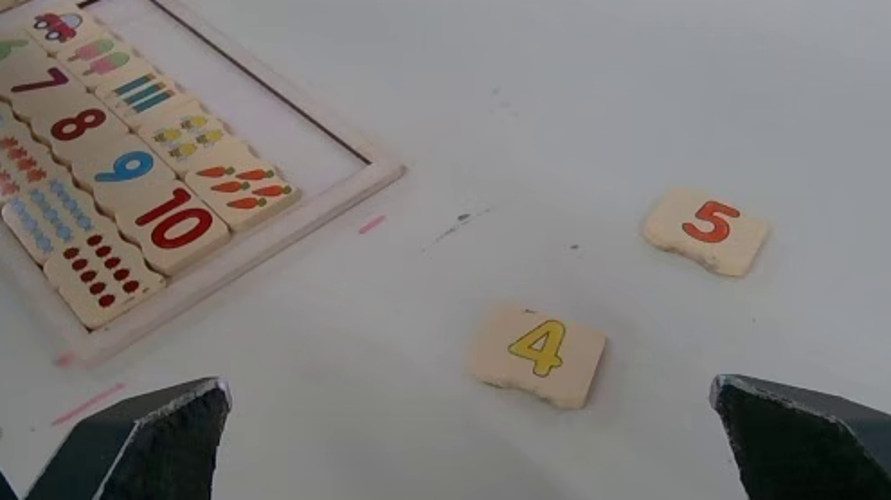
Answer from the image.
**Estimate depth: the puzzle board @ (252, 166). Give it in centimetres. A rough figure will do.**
The camera is 25 centimetres from the puzzle board @ (252, 166).

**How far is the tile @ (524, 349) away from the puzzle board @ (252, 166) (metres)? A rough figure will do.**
About 0.12 metres apart.

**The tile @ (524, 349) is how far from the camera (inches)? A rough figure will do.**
About 8 inches from the camera.

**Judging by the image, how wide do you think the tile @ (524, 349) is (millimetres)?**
Approximately 35 millimetres.

